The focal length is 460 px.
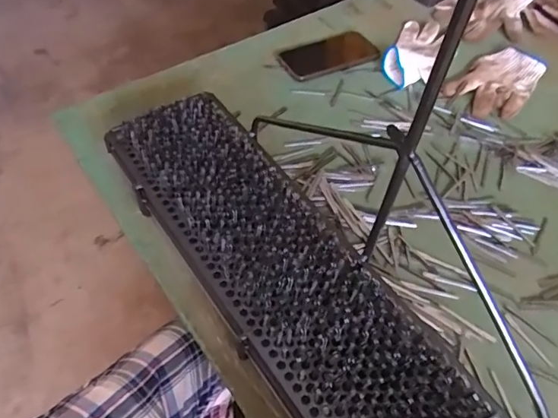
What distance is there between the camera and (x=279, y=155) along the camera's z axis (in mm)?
636

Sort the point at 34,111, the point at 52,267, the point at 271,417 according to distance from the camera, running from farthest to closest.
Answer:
the point at 34,111 → the point at 52,267 → the point at 271,417

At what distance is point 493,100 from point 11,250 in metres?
1.251

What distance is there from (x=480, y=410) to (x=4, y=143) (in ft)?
5.568

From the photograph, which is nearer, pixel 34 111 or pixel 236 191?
pixel 236 191

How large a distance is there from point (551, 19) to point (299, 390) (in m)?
0.864

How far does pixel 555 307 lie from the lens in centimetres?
51.9

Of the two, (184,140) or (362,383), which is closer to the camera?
(362,383)

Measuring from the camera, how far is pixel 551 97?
2.557ft

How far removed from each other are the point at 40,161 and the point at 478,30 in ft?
4.121

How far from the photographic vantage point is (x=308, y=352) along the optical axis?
0.402 meters

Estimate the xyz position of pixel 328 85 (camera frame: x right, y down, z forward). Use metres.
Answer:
(0.079, -0.196, 0.730)

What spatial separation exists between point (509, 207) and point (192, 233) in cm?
41.9

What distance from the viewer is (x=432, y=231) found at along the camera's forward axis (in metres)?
0.564

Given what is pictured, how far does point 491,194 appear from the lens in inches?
24.24

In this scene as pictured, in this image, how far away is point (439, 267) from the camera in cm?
54.0

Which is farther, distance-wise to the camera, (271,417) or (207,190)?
(207,190)

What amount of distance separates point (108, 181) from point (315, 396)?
1.240ft

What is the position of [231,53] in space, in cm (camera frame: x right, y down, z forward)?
(-7.6, -25.1, 74.7)

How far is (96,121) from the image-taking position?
65.4 cm

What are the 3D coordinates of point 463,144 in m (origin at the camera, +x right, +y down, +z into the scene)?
(0.268, -0.093, 0.664)

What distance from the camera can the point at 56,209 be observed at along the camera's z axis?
128.6 cm

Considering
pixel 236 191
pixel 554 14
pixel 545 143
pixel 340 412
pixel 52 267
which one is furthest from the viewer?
pixel 52 267
